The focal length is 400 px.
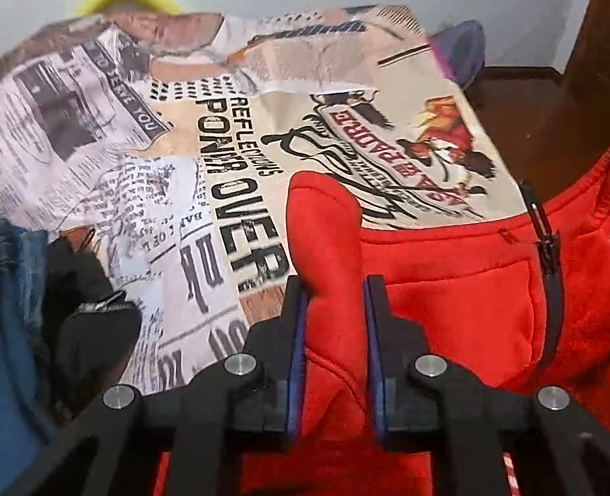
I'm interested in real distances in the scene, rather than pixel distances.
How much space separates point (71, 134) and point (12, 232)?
22.3cm

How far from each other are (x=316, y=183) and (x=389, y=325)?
62 millimetres

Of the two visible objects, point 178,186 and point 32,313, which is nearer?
point 32,313

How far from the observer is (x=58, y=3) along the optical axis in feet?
3.029

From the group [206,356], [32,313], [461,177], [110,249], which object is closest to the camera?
[32,313]

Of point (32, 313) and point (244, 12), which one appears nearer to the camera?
point (32, 313)

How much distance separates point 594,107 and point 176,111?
6.946 ft

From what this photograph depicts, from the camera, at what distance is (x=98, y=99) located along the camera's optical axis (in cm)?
43.7

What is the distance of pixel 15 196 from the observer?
0.352 metres

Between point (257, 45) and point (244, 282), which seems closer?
point (244, 282)

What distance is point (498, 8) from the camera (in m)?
1.430

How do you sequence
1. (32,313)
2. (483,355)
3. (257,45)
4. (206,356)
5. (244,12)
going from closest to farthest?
1. (483,355)
2. (32,313)
3. (206,356)
4. (257,45)
5. (244,12)

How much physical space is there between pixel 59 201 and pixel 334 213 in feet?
1.193

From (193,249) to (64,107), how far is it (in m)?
0.287

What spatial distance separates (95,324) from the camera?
0.271m

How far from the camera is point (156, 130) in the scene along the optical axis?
0.447 meters

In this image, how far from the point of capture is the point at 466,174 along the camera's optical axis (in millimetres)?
478

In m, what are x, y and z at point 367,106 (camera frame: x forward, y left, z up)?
(0.553, -0.091, 0.206)

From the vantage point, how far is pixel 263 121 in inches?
19.69

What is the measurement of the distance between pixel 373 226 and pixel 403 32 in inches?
18.30

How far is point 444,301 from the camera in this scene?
0.147m

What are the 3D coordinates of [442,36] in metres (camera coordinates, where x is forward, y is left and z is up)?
(1.268, -0.503, 0.770)

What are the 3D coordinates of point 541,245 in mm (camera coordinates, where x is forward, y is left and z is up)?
(165, -110, -2)
